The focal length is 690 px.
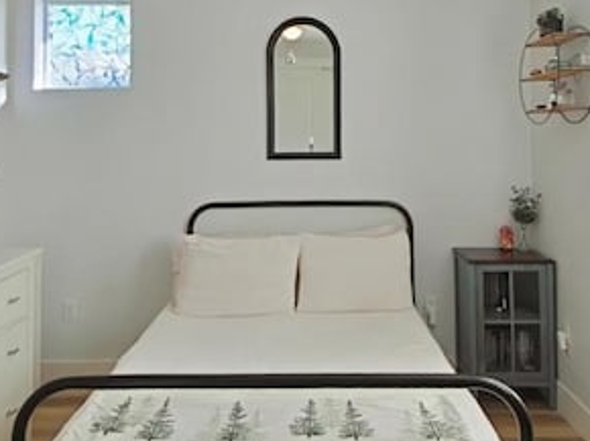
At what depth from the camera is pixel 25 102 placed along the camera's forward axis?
404 centimetres

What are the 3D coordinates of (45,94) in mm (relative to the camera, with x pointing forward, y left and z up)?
(4050, 1477, 758)

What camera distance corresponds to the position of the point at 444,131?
13.3 ft

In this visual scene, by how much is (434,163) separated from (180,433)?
2.52 meters

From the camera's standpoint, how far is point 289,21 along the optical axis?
3.98 m

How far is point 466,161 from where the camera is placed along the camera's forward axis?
4068mm

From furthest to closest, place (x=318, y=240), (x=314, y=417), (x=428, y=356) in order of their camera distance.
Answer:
1. (x=318, y=240)
2. (x=428, y=356)
3. (x=314, y=417)

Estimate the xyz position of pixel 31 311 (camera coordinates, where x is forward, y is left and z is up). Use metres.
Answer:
(3.36, 1.24, -0.41)

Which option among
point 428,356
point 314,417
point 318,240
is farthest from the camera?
point 318,240

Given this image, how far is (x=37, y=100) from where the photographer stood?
13.3 ft

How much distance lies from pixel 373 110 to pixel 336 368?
1811mm

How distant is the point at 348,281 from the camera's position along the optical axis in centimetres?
365

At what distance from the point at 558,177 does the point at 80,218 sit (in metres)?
2.73

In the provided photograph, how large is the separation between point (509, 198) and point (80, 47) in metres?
2.73

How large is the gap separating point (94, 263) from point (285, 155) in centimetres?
129

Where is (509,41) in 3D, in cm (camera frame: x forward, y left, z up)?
(400, -130, 108)

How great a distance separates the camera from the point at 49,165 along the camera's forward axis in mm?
4080

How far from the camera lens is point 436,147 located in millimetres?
4061

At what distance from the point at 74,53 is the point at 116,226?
107 centimetres

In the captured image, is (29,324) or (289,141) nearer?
(29,324)

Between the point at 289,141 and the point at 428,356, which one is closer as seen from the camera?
the point at 428,356

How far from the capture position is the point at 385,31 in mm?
3993

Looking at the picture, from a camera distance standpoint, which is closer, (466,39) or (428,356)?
(428,356)
